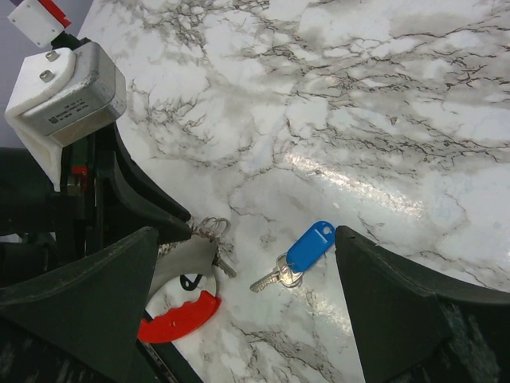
Is the blue plastic tag narrower than a width of 5.1 cm? yes
For the red clip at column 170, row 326 to end up at the blue plastic tag, does it shift right or left? right
On screen, relative to the red clip, is the blue plastic tag up or down? up
